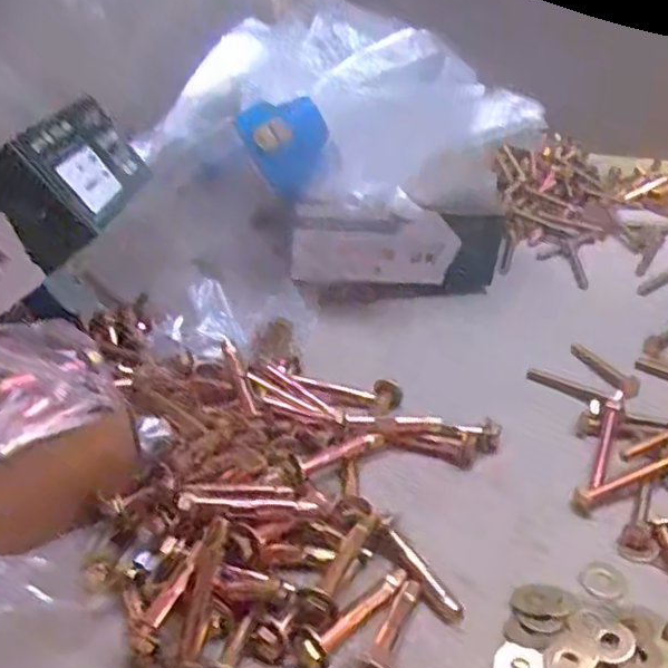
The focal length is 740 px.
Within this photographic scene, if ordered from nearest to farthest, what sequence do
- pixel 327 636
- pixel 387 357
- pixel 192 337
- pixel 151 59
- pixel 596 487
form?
pixel 327 636, pixel 596 487, pixel 192 337, pixel 387 357, pixel 151 59

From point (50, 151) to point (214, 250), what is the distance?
0.223m

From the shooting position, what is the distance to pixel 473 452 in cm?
42.1

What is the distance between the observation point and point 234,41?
1.869ft

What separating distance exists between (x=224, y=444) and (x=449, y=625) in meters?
0.144

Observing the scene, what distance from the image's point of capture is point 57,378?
376mm

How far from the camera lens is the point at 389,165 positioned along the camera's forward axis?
52.8 centimetres

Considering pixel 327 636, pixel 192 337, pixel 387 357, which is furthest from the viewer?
pixel 387 357

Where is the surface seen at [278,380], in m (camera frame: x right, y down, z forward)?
(-0.034, 0.028, 0.450)

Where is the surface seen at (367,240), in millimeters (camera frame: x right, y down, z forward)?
(24, -67, 533)

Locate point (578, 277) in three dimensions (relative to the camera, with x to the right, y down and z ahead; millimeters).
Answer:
(198, -46, 596)

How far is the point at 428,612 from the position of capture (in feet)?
1.106

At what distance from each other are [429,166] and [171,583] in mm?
336

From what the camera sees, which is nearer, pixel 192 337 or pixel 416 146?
pixel 192 337

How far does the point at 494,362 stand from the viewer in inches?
20.96

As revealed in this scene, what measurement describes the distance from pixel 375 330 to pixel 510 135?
177 millimetres

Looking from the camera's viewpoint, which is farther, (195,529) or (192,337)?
(192,337)

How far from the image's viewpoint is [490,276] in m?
0.582

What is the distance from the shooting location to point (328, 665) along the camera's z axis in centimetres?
31.5

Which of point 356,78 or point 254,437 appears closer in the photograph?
point 254,437

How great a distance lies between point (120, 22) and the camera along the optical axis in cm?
68.3

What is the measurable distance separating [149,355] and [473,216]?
0.259m

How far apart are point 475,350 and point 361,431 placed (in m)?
0.143
